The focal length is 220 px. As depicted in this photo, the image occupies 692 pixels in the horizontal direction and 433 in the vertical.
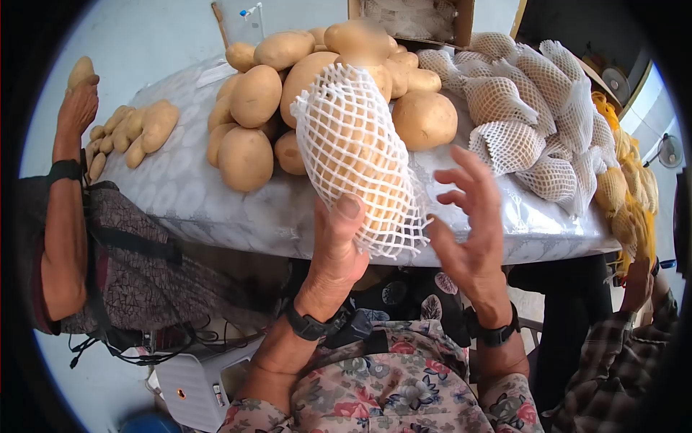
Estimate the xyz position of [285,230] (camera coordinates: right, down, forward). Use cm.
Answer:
(-9.4, 1.0, 29.3)

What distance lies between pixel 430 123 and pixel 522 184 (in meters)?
0.195

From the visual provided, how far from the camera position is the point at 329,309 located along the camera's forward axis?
22.6 centimetres

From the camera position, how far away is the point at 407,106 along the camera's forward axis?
260 millimetres

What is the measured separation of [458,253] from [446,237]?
0.018 metres

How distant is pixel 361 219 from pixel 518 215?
0.266 metres

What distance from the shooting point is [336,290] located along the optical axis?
0.211 metres

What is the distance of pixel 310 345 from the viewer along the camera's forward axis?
0.797 feet

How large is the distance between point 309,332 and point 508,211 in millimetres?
316

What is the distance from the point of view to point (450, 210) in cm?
27.7

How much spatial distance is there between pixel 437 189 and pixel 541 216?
0.188 metres

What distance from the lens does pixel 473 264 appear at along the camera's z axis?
0.172 meters

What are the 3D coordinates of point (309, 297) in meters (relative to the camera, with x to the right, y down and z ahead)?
(-0.045, 0.075, 0.212)

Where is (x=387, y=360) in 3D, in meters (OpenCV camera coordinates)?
(0.046, 0.188, 0.261)

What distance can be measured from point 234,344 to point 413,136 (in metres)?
0.804

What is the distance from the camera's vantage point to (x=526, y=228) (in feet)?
0.852

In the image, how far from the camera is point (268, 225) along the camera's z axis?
29.3cm

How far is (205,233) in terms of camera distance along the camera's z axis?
32.5cm
